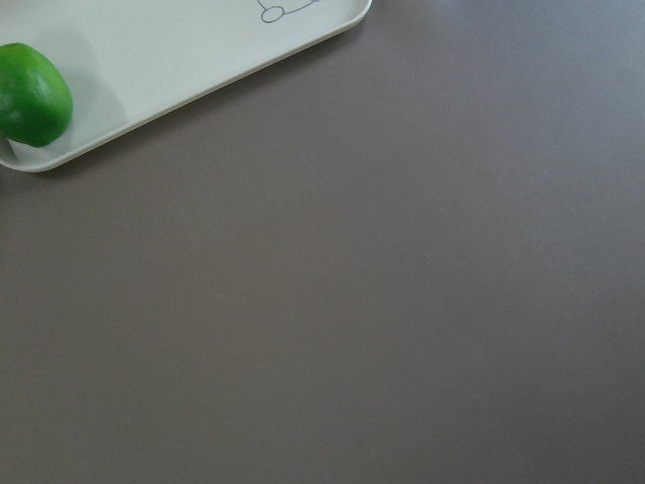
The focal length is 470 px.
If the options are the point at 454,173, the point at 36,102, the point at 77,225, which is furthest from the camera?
the point at 454,173

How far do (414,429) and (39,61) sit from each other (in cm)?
34.9

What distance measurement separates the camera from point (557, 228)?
0.351 meters

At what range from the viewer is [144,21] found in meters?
0.356

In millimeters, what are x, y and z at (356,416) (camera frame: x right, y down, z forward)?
(22, 116, 316)

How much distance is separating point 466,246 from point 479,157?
2.77 inches

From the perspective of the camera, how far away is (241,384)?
315 mm

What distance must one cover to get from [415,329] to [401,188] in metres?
0.103

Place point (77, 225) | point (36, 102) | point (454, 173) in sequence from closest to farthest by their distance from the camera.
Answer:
point (36, 102)
point (77, 225)
point (454, 173)

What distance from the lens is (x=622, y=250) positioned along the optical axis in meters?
0.351

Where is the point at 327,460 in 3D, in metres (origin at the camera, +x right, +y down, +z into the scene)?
(0.003, 0.143, 0.310)

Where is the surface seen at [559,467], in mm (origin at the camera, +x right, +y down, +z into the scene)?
(162, 152, 319)

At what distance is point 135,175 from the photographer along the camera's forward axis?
1.103 ft

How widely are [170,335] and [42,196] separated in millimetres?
135

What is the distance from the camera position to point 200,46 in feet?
1.164

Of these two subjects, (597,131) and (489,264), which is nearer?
(489,264)

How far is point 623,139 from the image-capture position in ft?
1.210

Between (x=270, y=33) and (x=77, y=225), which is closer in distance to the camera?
(x=77, y=225)

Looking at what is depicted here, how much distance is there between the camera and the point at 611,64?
14.99 inches

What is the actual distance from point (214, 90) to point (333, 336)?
0.200 m

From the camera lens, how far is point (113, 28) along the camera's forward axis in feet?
1.157

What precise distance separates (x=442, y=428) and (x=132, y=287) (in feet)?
0.763
